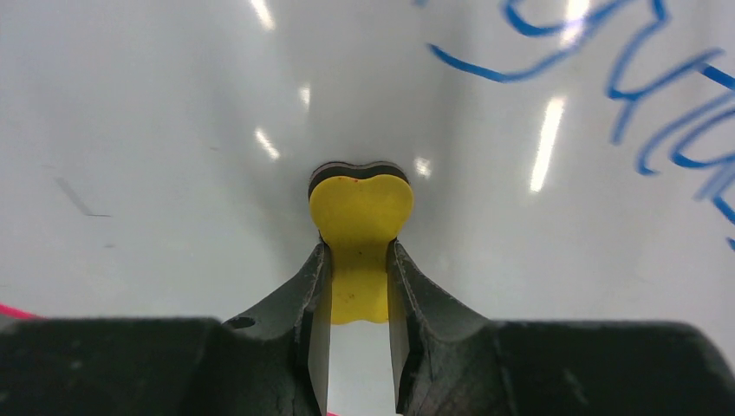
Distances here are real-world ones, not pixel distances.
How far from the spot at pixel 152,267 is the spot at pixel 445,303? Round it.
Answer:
approximately 14cm
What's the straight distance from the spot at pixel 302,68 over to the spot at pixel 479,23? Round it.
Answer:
approximately 6cm
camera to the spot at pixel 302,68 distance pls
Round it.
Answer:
approximately 13cm
